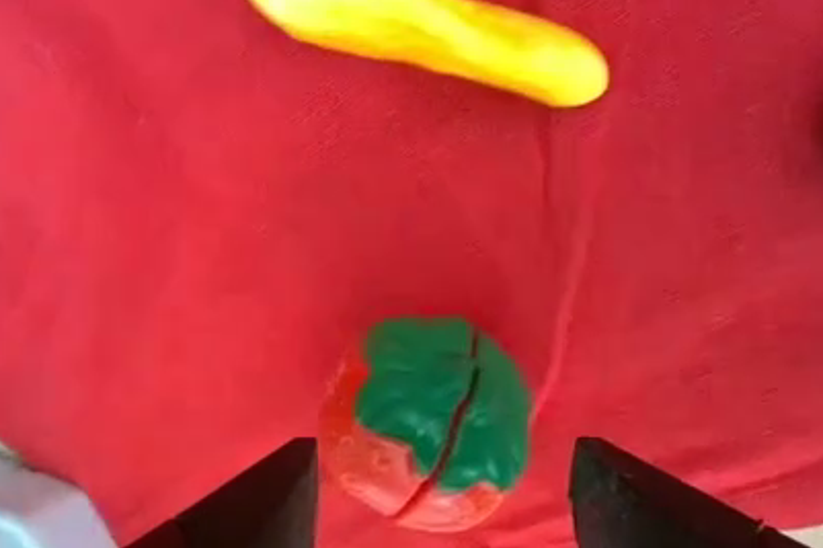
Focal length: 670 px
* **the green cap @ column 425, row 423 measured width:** 1.3 inches
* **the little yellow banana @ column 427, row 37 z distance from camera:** 4.5 inches
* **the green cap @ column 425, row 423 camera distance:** 4.6 inches
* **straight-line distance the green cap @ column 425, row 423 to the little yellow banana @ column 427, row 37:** 2.6 inches
